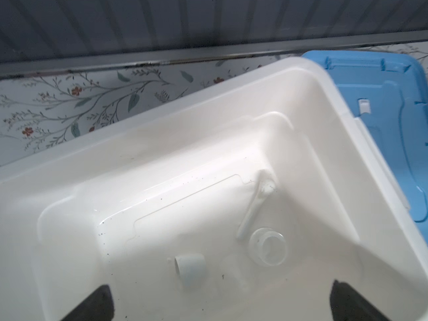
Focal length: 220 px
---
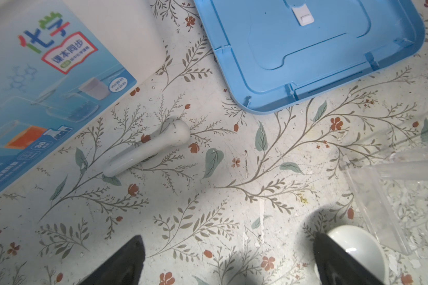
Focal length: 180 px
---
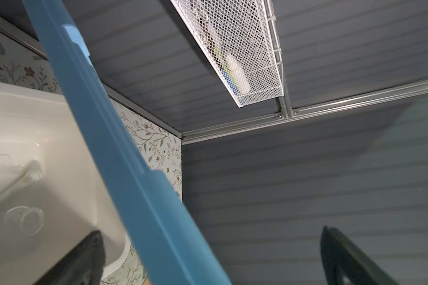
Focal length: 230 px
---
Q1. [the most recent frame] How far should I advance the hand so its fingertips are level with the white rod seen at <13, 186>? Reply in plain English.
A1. Along where the gripper points, the separation between its tips and the white rod seen at <13, 186> is 232 mm.

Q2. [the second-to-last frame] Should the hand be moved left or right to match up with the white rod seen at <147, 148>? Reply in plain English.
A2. Horizontally, the white rod seen at <147, 148> is offset from the gripper to the left.

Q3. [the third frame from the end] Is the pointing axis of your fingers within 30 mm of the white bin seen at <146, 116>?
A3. No

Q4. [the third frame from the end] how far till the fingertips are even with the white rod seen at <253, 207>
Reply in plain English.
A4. The forward offset of the white rod seen at <253, 207> from the gripper's fingertips along the tool axis is 217 mm.

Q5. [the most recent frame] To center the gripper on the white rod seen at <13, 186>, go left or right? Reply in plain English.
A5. Horizontally, the white rod seen at <13, 186> is offset from the gripper to the left.

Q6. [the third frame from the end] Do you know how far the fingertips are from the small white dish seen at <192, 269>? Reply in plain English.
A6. The distance from the fingertips to the small white dish seen at <192, 269> is 244 mm.

